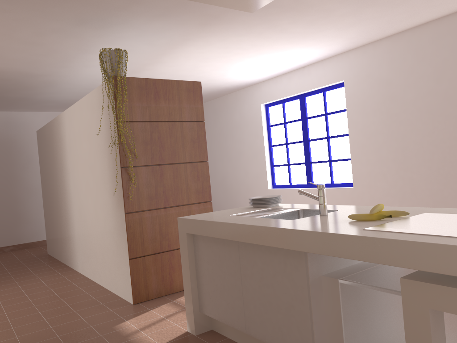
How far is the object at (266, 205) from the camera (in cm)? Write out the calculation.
Edge pixels: (250, 206), (279, 205)
Real span ~ 22.2 cm
Span in the image = sqrt((279 - 250)**2 + (206 - 205)**2) = 29 px
Focal length ~ 400 px
Depth = focal length * real span / span in the image = 400 * 22.2 / 29 = 306.2 cm
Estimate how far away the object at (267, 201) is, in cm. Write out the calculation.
Edge pixels: (248, 202), (281, 199)
Real span ~ 25.0 cm
Span in the image = sqrt((281 - 248)**2 + (202 - 199)**2) = 33 px
Depth = focal length * real span / span in the image = 400 * 25.0 / 33 = 303.0 cm
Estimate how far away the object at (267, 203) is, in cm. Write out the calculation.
Edge pixels: (248, 202), (281, 202)
Real span ~ 24.4 cm
Span in the image = 281 - 248 = 33 px
Depth = focal length * real span / span in the image = 400 * 24.4 / 33 = 295.8 cm
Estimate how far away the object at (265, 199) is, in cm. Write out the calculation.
Edge pixels: (248, 198), (281, 198)
Real span ~ 24.9 cm
Span in the image = 281 - 248 = 33 px
Depth = focal length * real span / span in the image = 400 * 24.9 / 33 = 301.8 cm
